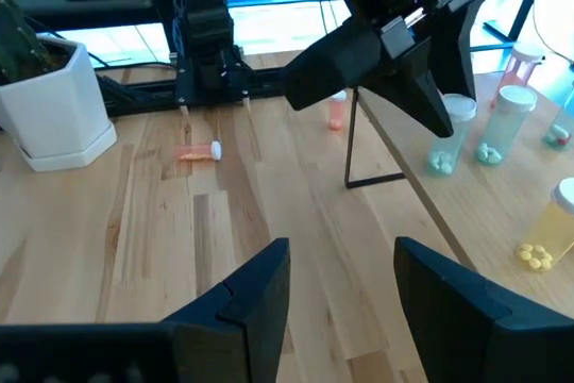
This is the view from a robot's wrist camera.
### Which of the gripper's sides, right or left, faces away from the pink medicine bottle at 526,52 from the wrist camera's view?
Left

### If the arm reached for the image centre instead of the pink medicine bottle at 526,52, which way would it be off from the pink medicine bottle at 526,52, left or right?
Left

